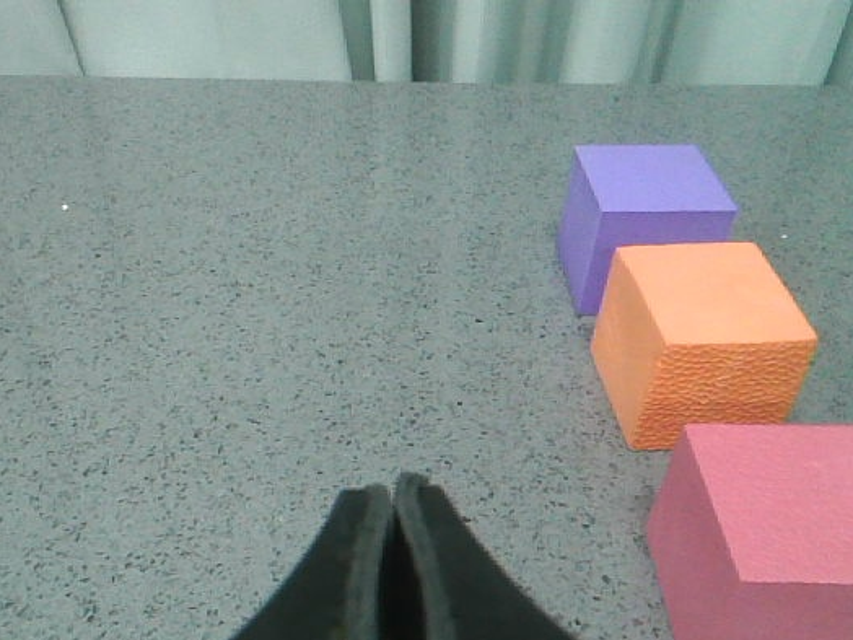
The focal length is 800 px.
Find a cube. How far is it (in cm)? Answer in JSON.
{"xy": [704, 341], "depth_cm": 29.1}
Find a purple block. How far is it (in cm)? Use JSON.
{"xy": [632, 194], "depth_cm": 36.8}
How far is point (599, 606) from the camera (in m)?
0.277
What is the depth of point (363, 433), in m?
0.335
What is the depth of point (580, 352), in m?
0.376
